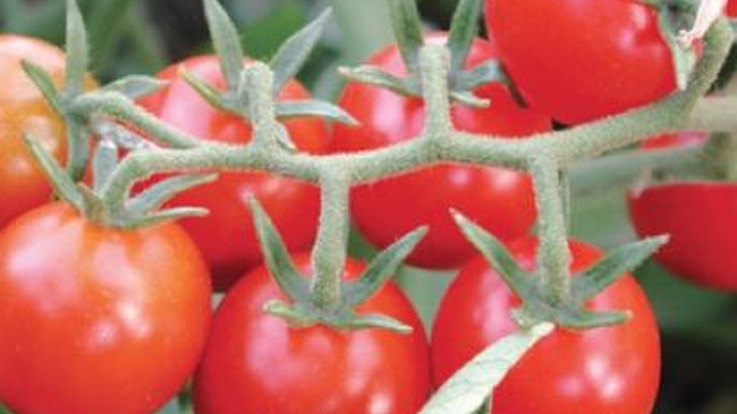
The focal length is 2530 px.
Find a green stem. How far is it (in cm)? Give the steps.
Position in the image: (552, 232)
Edge pixels: (545, 158), (557, 303)
Span in the image = √((557 - 545)² + (303 - 158)²) = 145 px
Actual span ≈ 1.6 cm
Depth = focal length × actual span / span in the image = 2530 × 1.6 / 145 = 27.9 cm
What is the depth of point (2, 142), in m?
0.301
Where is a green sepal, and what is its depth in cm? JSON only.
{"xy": [405, 18], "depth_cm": 28.9}
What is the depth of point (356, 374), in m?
0.285
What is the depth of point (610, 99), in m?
0.285
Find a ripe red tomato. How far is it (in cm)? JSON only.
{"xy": [306, 391], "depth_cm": 28.6}
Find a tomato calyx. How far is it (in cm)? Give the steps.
Position in the image: (577, 282)
Edge pixels: (465, 236), (635, 268)
Span in the image = √((635 - 465)² + (268 - 236)²) = 173 px
Actual span ≈ 1.9 cm
Depth = focal length × actual span / span in the image = 2530 × 1.9 / 173 = 27.8 cm
